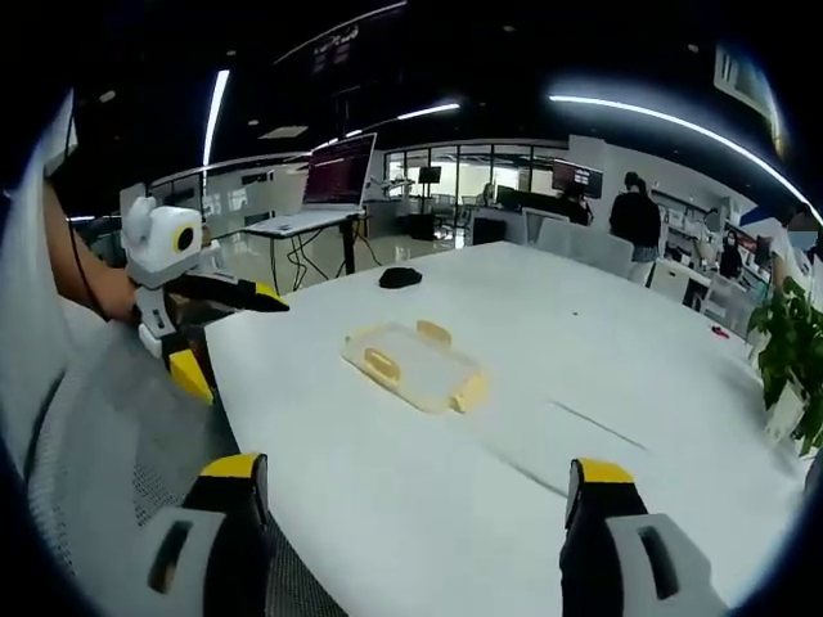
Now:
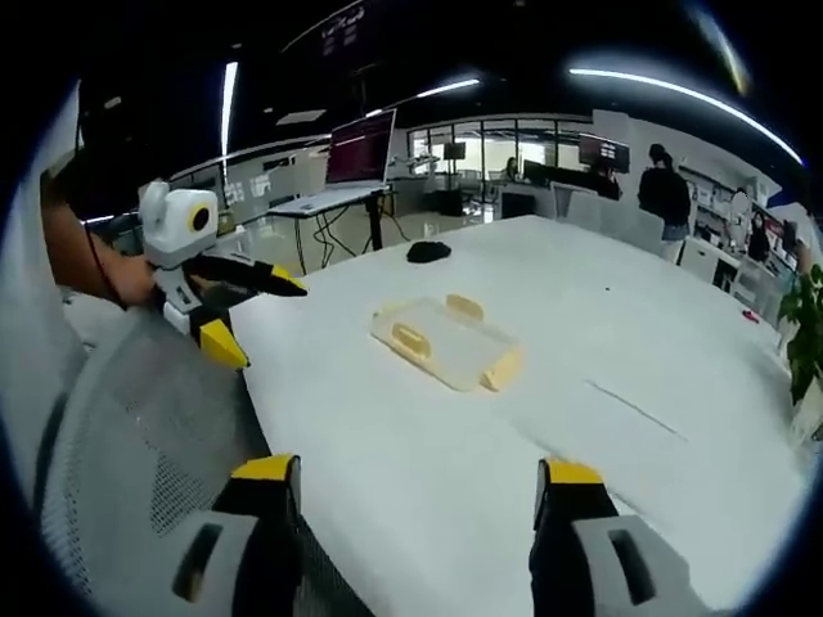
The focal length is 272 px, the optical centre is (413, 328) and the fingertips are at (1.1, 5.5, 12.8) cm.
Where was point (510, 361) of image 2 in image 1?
[477, 384]
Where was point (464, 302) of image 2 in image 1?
[433, 328]
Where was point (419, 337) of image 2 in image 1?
[390, 361]
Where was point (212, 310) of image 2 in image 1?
[183, 338]
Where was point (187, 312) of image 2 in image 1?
[159, 338]
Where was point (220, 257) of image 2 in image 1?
[202, 276]
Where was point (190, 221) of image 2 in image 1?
[175, 241]
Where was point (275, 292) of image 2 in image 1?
[258, 309]
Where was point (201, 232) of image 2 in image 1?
[185, 252]
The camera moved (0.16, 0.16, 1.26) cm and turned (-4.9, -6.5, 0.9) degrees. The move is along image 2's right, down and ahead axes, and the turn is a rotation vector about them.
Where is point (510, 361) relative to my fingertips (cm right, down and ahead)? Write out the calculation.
Match in image 1: (477, 384)
Lens distortion: small
Corrected for the turn = (477, 384) rotated by (4.9, 6.5, -0.9) degrees = (510, 360)
Parallax in y = 360 - 361 = -1 px, too small to triangulate
Depth by eye ≈ 28.7 cm
Right of the camera ≈ 10.8 cm
Down from the camera ≈ 3.7 cm
Offset = (right, down, depth) - fingertips = (10.8, 3.7, 28.7) - (1.1, 5.5, 12.8) = (9.7, -1.8, 15.9) cm
Is that point where the fingertips would close? no
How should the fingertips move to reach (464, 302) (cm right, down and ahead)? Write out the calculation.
Match in image 1: (433, 328)
Lens distortion: small
Corrected for the turn = (433, 328) rotated by (4.9, 6.5, -0.9) degrees = (464, 304)
Parallax in y = 304 - 302 = 2 px, too small to triangulate
Depth by eye ≈ 34.8 cm
Right of the camera ≈ 6.7 cm
Down from the camera ≈ -3.4 cm
Offset = (right, down, depth) - fingertips = (6.7, -3.4, 34.8) - (1.1, 5.5, 12.8) = (5.6, -8.9, 22.0) cm
Is that point where the fingertips would close? no
